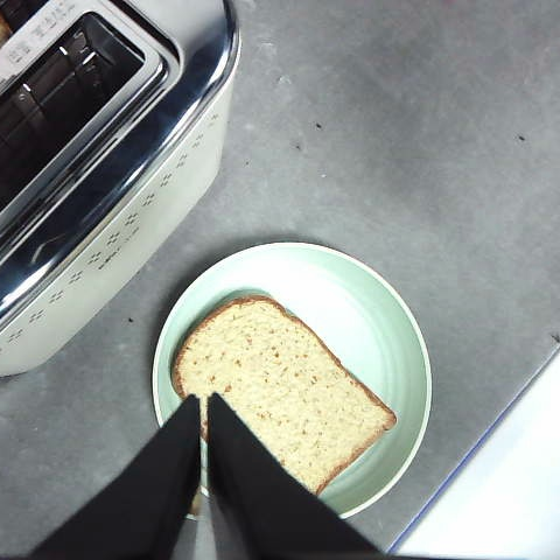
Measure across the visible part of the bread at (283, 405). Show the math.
Actual size ≈ 14.3 cm
Endpoints: (201, 322), (343, 467)
Size in the image = √((343 − 201)² + (467 − 322)²) = 203 px
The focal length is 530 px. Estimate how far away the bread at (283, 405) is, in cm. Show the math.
Distance = focal length × actual size / size in the image = 530 × 14.3 / 203 = 37.3 cm
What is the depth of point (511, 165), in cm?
43.5
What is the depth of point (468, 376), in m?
0.413
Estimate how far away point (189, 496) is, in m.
0.100
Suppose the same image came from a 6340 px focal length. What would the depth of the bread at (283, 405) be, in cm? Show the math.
Distance = focal length × actual size / size in the image = 6340 × 14.3 / 203 = 446.6 cm
